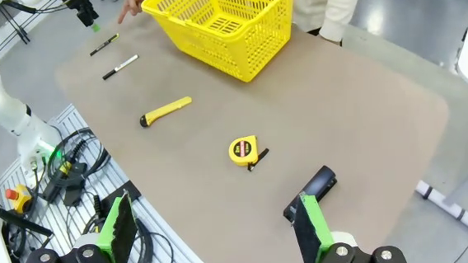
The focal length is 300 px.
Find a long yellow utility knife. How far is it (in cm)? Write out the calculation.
Location: (166, 110)
Edges: (140, 123), (189, 96)
Size in the image = √((189 - 140)² + (123 - 96)²) = 56 px
True size ≈ 14.2 cm
Depth = focal length × true size / size in the image = 300 × 14.2 / 56 = 76.1 cm
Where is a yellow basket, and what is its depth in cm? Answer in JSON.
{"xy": [227, 15], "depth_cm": 90.6}
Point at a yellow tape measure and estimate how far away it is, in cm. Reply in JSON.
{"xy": [244, 151], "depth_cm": 61.0}
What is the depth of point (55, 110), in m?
2.416
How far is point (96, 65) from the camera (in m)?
0.990
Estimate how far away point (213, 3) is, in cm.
89.9
